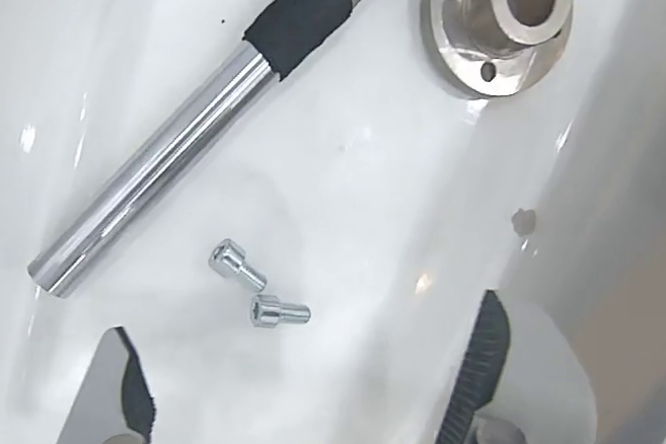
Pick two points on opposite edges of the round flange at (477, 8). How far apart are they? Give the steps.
True size ≈ 5.0 cm
Edges: (422, 8), (572, 8)
Apparent size = 572 − 422 = 150 px
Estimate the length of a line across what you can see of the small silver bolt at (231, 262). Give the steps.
True size ≈ 2.4 cm
Edges: (215, 246), (259, 290)
Apparent size = √((259 − 215)² + (290 − 246)²) = 62 px
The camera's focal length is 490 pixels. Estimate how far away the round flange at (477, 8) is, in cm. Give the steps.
Distance from the camera = focal length × true size ÷ apparent size = 490 × 5.0 ÷ 150 = 16.3 cm
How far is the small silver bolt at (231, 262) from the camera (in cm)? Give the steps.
Distance from the camera = focal length × true size ÷ apparent size = 490 × 2.4 ÷ 62 = 19.0 cm
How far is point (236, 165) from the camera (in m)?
0.181
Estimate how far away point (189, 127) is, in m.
0.167
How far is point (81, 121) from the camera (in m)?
0.164
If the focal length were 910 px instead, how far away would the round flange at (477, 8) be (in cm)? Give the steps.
Distance from the camera = focal length × true size ÷ apparent size = 910 × 5.0 ÷ 150 = 30.3 cm
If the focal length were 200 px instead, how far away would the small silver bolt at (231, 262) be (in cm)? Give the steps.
Distance from the camera = focal length × true size ÷ apparent size = 200 × 2.4 ÷ 62 = 7.7 cm
